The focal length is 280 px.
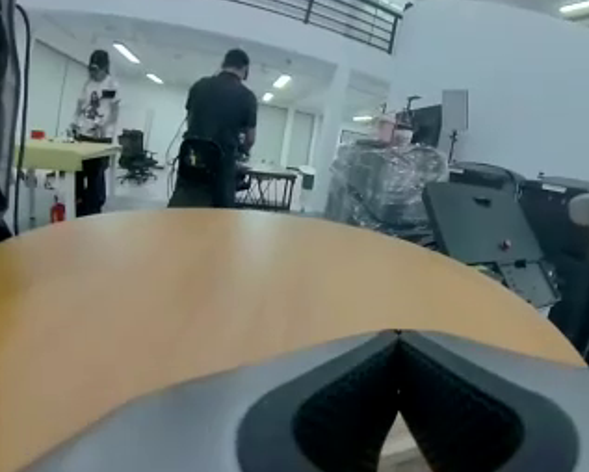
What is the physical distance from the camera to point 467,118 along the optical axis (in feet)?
6.431

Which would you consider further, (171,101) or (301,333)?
(171,101)

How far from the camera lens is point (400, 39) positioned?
3409mm

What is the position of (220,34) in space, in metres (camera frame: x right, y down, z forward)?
(-1.210, -2.702, 3.455)

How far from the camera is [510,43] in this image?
1.671 m

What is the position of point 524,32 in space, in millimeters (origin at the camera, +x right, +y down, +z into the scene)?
(1927, -1818, 1503)

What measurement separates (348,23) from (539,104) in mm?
3397

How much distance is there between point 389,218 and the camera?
132.7cm

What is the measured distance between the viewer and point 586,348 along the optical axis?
0.774m

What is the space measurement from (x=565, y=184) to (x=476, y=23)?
96.82 inches

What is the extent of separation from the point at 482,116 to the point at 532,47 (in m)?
0.808

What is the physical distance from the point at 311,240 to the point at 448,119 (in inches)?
86.46

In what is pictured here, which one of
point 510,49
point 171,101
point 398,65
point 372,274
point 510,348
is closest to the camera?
point 510,348

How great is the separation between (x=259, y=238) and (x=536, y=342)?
61.5cm

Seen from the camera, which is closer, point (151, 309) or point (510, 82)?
point (151, 309)

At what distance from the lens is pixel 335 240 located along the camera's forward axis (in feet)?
2.508

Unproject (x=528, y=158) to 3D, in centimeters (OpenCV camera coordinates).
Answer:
(182.7, -58.3, 164.7)

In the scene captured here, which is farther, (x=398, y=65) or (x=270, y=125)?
(x=270, y=125)

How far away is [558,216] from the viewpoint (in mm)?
931

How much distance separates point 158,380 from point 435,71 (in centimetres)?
364.3

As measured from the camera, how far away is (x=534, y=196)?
41.36 inches

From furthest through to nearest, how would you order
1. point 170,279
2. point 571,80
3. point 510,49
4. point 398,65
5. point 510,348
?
point 398,65, point 510,49, point 571,80, point 170,279, point 510,348

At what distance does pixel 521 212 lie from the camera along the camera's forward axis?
0.886 meters
